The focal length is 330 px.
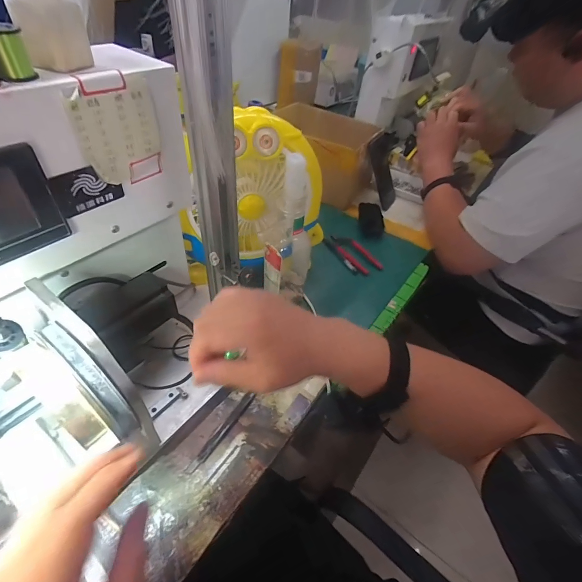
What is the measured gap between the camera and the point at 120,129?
0.297m

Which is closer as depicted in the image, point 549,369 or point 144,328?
point 144,328

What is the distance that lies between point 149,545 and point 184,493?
0.169 feet

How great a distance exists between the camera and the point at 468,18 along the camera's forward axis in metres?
0.621

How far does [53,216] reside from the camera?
28.6cm

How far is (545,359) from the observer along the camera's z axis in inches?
31.36

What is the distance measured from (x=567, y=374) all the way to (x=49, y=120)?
1.079m

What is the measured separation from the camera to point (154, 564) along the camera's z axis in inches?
12.36

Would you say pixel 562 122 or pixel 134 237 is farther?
pixel 562 122

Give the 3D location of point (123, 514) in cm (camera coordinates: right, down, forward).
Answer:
(-17.3, 23.1, 33.7)

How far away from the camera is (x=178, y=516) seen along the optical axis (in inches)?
13.49

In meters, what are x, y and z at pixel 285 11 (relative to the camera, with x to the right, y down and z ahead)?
(-0.018, -0.923, 1.076)

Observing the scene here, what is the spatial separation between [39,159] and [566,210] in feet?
2.801

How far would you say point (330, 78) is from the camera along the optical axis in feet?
4.115

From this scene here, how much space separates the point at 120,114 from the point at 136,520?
32.5 centimetres

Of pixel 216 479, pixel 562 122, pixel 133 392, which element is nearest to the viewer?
pixel 133 392

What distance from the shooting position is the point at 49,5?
0.239 meters

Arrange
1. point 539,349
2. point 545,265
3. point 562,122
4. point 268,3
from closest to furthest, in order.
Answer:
point 562,122, point 545,265, point 539,349, point 268,3

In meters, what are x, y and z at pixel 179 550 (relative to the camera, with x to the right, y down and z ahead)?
(-0.111, 0.259, 0.325)

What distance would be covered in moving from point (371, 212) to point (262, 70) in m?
0.751

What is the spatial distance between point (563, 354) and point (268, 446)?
2.388 ft

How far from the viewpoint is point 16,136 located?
0.243 meters

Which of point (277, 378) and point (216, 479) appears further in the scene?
point (216, 479)
